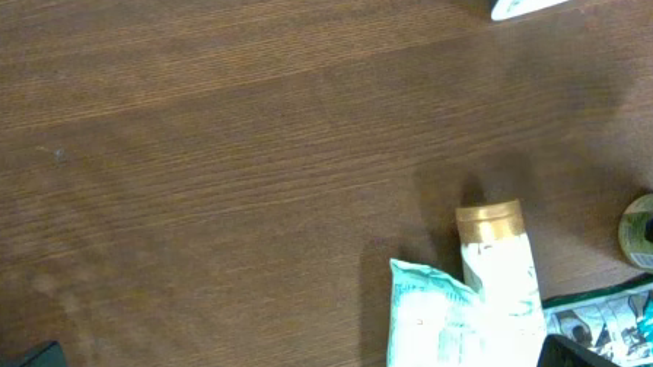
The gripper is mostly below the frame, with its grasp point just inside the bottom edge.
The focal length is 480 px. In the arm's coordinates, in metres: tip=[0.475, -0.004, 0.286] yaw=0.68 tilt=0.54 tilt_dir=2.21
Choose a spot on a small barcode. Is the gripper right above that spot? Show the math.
Small barcode: pixel (649, 261)
Where the gripper would land: (296, 268)
Gap right in the picture ≈ 0.270 m
Gap up in the picture ≈ 0.009 m
Picture right, in the arm's axes = (cos(yaw), sin(yaw)) = (cos(0.68), sin(0.68)) = (0.778, 0.629)
Picture up, in the arm's axes = (-sin(yaw), cos(yaw)) = (-0.629, 0.778)
Move = gap right × picture right + gap up × picture up = 0.270 × (0.778, 0.629) + 0.009 × (-0.629, 0.778) = (0.204, 0.177) m
Goal = tip + move = (0.475, -0.004) + (0.204, 0.177) = (0.679, 0.173) m
Distance to move = √(0.204² + 0.177²) = 0.270 m
Lined up (within 0.02 m)? 0.270 ≥ 0.02, so no
